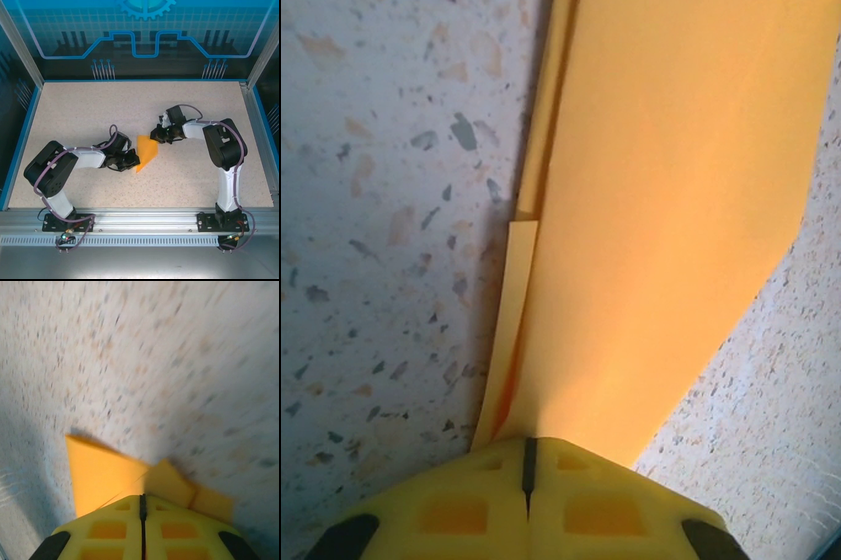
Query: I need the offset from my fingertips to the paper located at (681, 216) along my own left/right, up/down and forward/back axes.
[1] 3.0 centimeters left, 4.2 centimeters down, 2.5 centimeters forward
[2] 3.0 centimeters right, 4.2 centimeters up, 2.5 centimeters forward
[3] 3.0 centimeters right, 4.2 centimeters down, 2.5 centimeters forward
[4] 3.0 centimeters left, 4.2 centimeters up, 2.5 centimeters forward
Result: [2]
